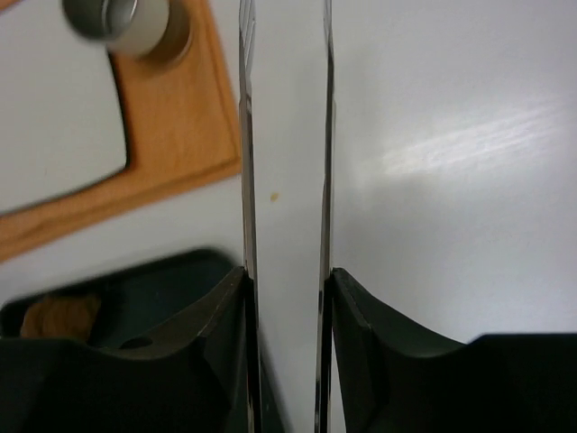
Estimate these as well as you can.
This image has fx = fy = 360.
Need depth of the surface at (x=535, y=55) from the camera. 260 millimeters
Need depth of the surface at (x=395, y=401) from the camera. 59 millimeters
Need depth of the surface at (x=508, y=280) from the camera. 281 millimeters
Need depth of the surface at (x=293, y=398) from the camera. 348 millimeters
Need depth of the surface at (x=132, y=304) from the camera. 395 millimeters
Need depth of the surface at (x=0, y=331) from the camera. 432 millimeters
